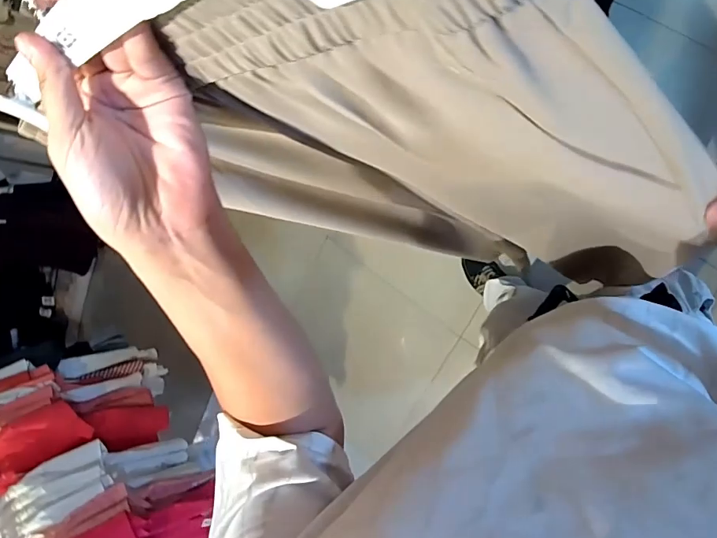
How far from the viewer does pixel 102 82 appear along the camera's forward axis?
214 millimetres

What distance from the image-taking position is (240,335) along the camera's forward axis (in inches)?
11.51

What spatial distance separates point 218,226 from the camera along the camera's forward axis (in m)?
0.249

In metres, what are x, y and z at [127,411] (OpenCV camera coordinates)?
(-0.700, 0.431, 1.294)

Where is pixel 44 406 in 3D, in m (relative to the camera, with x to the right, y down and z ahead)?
(-0.814, 0.368, 1.015)

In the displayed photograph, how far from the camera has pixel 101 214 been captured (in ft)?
0.680

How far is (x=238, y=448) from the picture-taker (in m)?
0.338

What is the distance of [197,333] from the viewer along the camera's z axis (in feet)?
0.930

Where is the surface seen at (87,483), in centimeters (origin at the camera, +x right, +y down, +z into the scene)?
(-67.4, 52.3, 95.9)

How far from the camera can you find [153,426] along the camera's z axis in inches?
55.84

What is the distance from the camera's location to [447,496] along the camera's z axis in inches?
10.16

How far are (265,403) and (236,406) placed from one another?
0.023 metres

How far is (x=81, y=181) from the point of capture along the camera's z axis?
0.649 ft

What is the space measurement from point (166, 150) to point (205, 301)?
8.5 cm

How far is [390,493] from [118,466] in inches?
44.78
